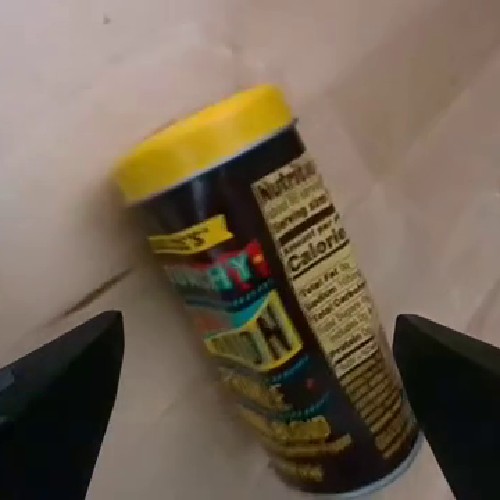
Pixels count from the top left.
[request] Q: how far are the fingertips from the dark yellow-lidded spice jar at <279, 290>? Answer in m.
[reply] 0.013 meters.
